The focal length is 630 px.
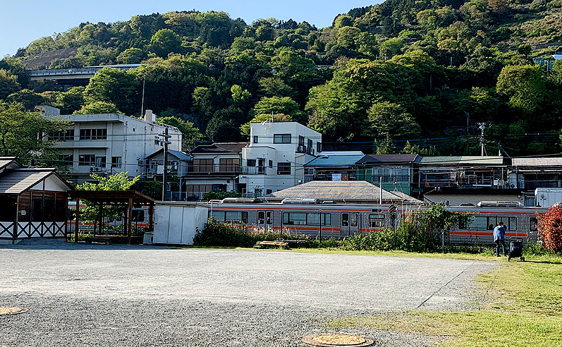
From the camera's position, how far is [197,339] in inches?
268

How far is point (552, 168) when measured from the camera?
173 feet

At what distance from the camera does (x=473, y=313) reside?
350 inches

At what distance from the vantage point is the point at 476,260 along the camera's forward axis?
22005 mm

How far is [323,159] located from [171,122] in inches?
882

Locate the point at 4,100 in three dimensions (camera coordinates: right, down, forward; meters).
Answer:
(-30.28, -8.02, 69.11)

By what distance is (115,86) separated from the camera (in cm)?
7916

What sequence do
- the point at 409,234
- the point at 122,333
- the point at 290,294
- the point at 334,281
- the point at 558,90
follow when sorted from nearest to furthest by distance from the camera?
the point at 122,333 < the point at 290,294 < the point at 334,281 < the point at 409,234 < the point at 558,90

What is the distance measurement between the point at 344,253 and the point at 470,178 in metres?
33.0

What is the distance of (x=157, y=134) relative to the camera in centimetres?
6186

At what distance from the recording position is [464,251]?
25.8 meters

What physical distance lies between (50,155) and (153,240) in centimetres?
2626

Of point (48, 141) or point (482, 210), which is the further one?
point (48, 141)

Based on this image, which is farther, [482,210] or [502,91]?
[502,91]

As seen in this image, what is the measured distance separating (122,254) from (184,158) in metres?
38.4

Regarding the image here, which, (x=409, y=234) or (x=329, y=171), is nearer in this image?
(x=409, y=234)

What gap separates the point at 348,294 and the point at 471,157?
4872 cm

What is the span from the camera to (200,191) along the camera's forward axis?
57.7m

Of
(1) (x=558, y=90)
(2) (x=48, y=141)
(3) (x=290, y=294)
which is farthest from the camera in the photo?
(1) (x=558, y=90)

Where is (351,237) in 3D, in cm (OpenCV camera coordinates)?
(309, 281, 2783)

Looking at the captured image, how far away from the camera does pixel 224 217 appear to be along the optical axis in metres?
33.5

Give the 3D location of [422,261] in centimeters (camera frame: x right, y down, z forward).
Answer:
(464, 288, 2070)

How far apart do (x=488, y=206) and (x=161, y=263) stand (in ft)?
62.9
